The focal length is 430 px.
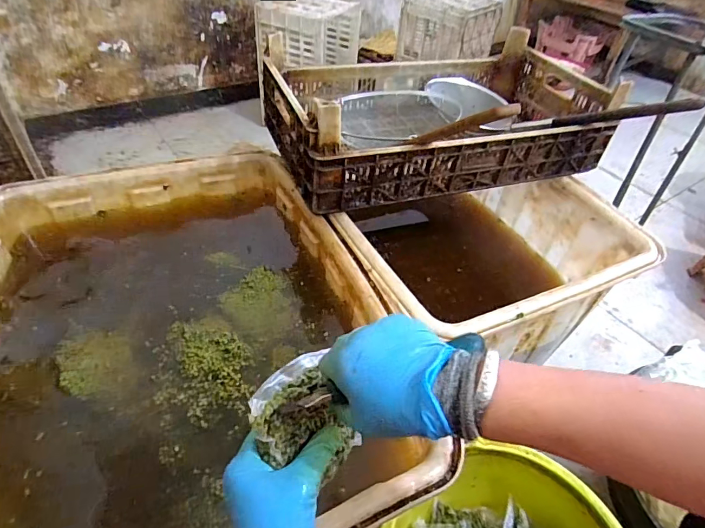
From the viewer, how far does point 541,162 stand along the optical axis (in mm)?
883

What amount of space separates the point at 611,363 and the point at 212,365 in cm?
104.3

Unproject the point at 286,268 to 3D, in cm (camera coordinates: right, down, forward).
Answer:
(-12.0, 0.8, 77.9)

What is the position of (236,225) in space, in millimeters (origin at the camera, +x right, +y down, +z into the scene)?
(-235, -79, 872)

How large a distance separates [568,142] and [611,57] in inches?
70.27

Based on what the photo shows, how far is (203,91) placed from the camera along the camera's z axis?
195.6 centimetres

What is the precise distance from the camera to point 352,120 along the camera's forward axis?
102.1 centimetres

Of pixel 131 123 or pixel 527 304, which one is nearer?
pixel 527 304

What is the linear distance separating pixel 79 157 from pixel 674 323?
2096 mm

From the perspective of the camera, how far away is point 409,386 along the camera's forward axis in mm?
297

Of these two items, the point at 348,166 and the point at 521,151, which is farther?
the point at 521,151

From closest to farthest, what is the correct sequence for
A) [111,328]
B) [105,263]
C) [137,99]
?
[111,328]
[105,263]
[137,99]

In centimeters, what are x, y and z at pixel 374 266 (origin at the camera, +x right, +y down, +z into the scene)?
(3.5, 0.5, 69.2)

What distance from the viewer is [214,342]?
644 millimetres

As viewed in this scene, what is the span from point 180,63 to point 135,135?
1.194 ft

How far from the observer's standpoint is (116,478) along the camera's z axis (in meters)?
0.507

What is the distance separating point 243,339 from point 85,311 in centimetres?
25.3

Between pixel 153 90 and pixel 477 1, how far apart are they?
4.507 ft

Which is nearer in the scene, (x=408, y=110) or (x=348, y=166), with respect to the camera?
(x=348, y=166)

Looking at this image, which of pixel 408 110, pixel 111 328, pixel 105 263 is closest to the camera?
pixel 111 328

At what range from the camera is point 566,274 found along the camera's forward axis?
0.971 m

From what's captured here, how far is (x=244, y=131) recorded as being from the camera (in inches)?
73.51

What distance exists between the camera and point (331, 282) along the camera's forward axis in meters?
0.749
